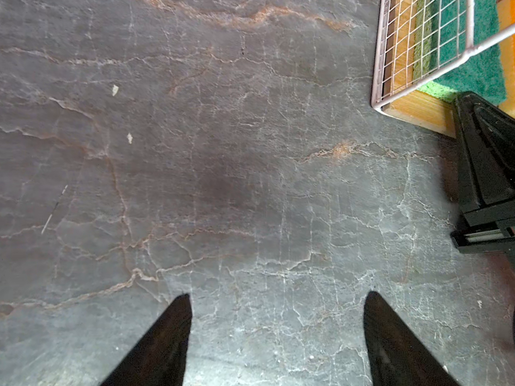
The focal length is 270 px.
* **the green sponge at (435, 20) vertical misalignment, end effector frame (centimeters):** up by 8.2
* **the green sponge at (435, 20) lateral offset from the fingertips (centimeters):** right by 12.9
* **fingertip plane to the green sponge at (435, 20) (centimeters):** 17.4
